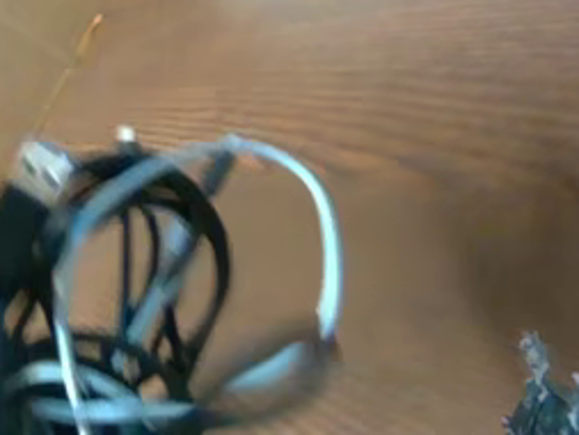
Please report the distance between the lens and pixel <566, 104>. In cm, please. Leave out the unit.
43.4

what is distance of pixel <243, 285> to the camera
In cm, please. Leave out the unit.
54.3

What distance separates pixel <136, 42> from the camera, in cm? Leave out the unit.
89.8

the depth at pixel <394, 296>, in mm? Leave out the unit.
451

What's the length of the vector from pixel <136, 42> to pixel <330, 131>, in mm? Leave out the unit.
431

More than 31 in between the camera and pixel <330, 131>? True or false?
False

